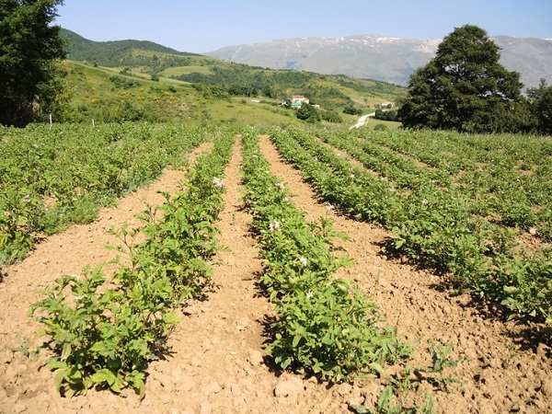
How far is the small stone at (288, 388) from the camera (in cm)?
331.4
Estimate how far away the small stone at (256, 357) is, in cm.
374.4
